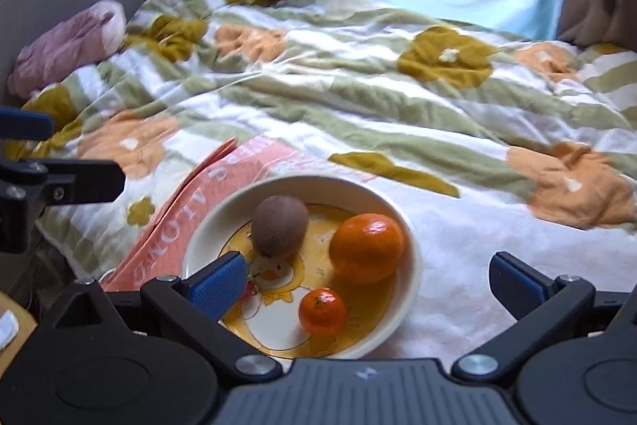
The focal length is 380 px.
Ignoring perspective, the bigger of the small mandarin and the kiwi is the kiwi.
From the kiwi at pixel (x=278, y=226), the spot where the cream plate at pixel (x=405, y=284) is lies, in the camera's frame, 11 cm to the right, 4 cm down and 3 cm back.
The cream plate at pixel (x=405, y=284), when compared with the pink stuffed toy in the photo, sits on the right.
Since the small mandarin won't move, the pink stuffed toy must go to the right in the image to meet it.
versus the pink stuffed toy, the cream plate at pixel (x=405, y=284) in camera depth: closer
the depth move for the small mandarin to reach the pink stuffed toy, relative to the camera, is farther
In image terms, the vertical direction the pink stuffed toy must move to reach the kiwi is down.
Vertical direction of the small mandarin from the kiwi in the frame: down
